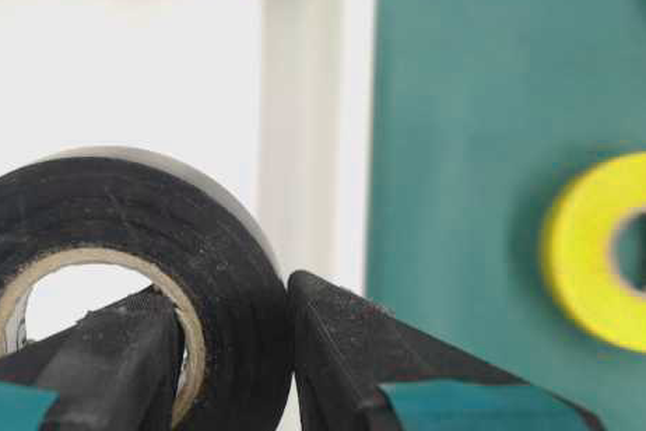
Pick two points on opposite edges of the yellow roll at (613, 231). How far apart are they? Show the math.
True size ≈ 7.0 cm
Endpoints: (613, 158), (613, 343)
Apparent size = 343 − 158 = 185 px
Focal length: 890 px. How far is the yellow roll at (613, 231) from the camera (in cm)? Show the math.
Depth = focal length × true size ÷ apparent size = 890 × 7.0 ÷ 185 = 33.7 cm
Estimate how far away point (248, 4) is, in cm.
36.0
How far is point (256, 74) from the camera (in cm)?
36.0
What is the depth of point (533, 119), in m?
0.355
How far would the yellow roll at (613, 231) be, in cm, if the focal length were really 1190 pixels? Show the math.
Depth = focal length × true size ÷ apparent size = 1190 × 7.0 ÷ 185 = 45.0 cm
